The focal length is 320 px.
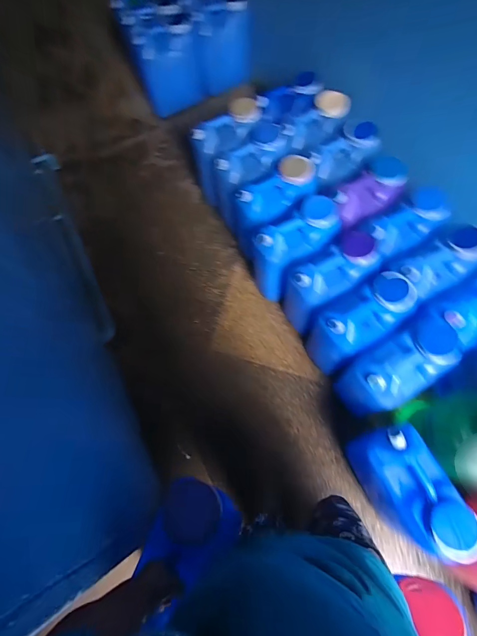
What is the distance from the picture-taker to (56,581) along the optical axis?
0.498 metres

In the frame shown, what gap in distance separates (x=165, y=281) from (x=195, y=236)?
0.985ft

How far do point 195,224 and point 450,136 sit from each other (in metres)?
1.131

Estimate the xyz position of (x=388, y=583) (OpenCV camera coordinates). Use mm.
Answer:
(240, 425, 518)

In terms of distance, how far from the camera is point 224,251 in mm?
1646

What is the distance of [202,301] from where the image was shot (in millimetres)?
1581

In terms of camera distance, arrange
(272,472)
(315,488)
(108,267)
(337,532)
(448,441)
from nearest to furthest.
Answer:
(337,532)
(448,441)
(315,488)
(272,472)
(108,267)

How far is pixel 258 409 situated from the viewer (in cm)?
142.0

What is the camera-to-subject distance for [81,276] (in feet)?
5.035

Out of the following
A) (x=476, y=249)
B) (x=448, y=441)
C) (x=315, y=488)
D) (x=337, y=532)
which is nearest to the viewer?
(x=337, y=532)

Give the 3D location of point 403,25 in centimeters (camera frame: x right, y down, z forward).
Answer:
(59.7, -105.7, 117.4)

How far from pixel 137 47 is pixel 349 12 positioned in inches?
42.22

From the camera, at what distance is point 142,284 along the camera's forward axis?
1.539m

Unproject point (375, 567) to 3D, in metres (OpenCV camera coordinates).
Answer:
(0.227, 0.411, 0.535)

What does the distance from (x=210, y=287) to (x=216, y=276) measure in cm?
6.3

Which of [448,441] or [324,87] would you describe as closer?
[448,441]

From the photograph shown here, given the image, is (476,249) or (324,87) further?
(324,87)

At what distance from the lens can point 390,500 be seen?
94.1 cm

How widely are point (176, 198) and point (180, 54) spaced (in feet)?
2.766

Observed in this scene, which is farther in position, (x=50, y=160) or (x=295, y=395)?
(x=50, y=160)

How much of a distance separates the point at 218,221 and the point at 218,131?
0.443m

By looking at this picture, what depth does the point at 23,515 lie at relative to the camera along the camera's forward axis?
20.83 inches

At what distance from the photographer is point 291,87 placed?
1517 mm
